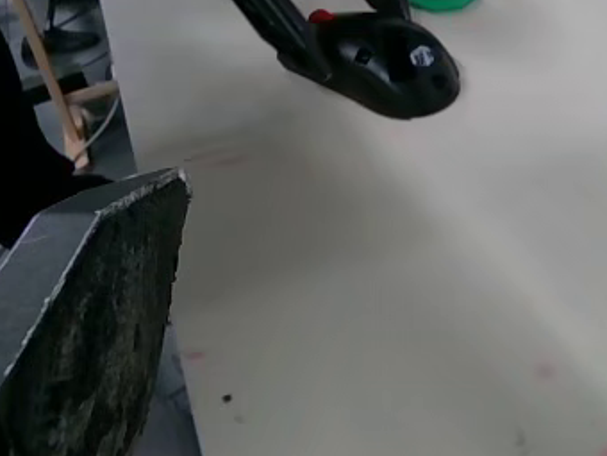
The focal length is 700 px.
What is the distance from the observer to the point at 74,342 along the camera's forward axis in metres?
0.07

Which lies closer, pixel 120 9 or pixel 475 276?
pixel 475 276

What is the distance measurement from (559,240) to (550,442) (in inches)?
3.79

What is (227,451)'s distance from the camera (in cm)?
25.5

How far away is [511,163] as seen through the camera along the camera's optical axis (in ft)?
1.12

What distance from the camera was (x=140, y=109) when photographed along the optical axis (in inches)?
15.93

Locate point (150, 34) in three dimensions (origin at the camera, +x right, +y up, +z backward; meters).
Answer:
(-0.101, 0.128, -0.462)

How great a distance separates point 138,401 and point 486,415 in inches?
7.56

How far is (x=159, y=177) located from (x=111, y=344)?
2.7 cm

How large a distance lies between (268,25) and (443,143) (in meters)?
0.12

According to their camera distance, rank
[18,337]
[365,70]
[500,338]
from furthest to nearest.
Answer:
1. [365,70]
2. [500,338]
3. [18,337]

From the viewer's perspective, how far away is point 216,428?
261mm

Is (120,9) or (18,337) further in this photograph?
(120,9)

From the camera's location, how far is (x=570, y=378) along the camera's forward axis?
0.843 ft

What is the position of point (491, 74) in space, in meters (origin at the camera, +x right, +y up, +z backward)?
(0.111, 0.090, -0.399)

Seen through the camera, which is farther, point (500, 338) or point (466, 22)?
point (466, 22)

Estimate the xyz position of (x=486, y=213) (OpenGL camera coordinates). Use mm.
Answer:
(85, 7, -321)

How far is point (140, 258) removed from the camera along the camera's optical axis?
0.280 ft

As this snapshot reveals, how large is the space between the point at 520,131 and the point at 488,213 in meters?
0.07

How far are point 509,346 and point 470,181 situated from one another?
3.76 inches

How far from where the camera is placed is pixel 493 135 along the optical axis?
0.36 m

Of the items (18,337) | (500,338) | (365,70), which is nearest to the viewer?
(18,337)

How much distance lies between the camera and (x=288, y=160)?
1.186 ft
